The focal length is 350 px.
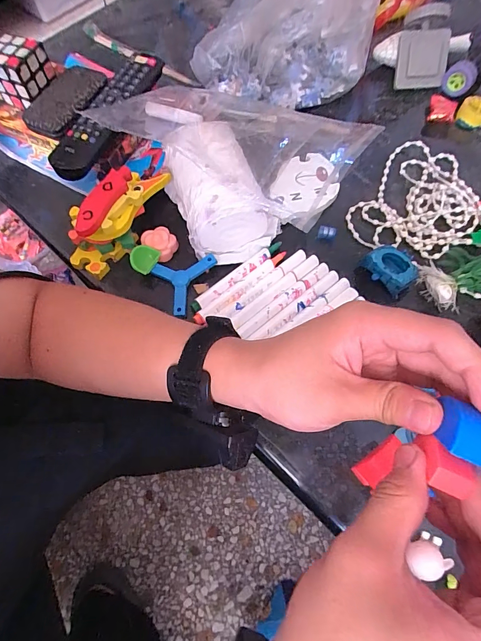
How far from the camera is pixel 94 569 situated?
0.57m

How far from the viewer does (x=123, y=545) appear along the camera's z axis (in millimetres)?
591

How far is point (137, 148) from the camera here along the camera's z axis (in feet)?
1.36

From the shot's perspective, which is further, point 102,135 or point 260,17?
point 260,17

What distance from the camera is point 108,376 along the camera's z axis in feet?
0.90

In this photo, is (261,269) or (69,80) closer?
(261,269)

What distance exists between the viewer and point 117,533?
59.8 centimetres

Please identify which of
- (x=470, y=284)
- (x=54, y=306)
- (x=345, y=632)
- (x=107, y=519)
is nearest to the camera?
(x=345, y=632)

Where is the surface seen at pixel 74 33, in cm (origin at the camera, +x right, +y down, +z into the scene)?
(-25.1, -42.5, 52.9)

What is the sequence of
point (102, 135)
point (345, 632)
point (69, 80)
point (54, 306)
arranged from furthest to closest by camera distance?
point (69, 80) → point (102, 135) → point (54, 306) → point (345, 632)

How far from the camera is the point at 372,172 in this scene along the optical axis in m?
0.40

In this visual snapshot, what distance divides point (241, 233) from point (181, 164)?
3.47 inches

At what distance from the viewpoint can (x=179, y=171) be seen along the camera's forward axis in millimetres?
347

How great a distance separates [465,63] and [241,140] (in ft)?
0.98

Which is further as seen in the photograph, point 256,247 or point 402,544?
point 256,247

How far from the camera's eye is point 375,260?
33.1 centimetres

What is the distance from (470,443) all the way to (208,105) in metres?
0.39

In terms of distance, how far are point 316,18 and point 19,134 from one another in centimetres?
36.8

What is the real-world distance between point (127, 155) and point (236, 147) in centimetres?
14.8

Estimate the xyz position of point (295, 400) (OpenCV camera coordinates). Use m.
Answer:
(0.030, 0.047, 0.197)

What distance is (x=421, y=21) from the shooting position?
434 millimetres

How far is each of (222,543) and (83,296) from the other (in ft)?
1.72

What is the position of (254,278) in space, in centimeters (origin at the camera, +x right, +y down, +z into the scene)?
(1.2, -3.9, 34.3)
